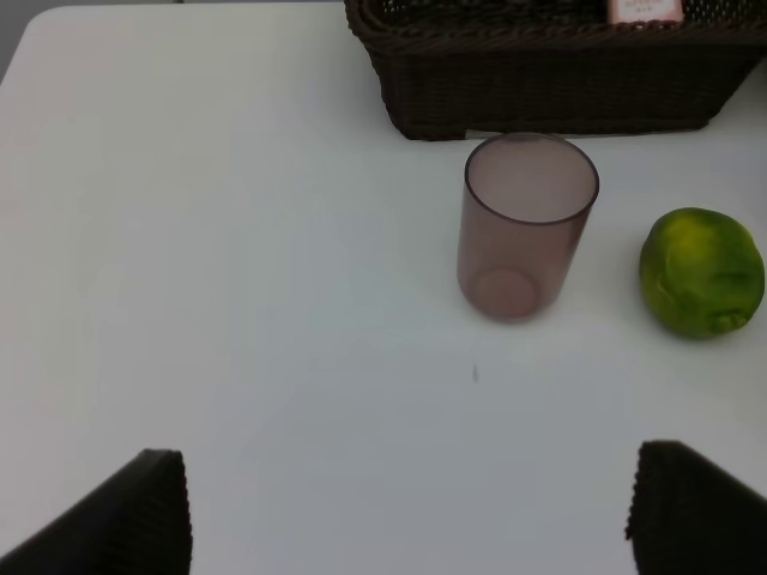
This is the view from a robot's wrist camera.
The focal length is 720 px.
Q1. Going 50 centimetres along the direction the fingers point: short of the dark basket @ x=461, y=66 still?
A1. no

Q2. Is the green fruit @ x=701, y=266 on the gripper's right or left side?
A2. right

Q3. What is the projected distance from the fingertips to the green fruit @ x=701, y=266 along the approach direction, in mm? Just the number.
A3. 270

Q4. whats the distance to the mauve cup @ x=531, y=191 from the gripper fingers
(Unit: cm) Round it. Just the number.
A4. 29

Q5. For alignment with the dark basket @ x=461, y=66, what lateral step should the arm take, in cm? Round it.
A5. right: 5

